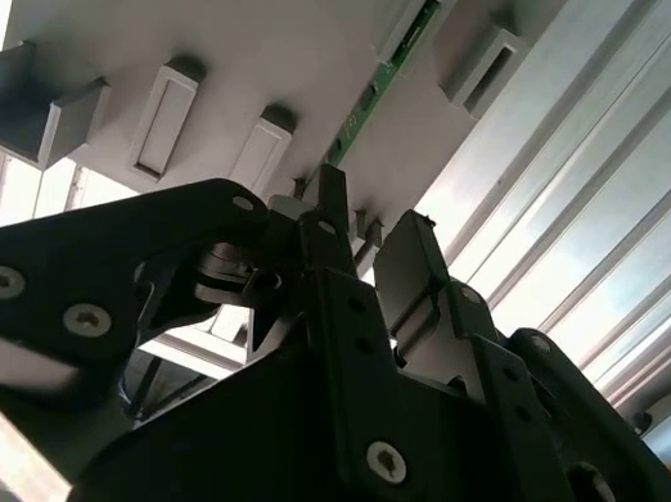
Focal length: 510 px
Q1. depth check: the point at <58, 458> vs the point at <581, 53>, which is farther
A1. The point at <581, 53>

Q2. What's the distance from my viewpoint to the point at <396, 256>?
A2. Roughly 148 mm

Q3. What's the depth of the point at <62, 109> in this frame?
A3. Roughly 204 mm

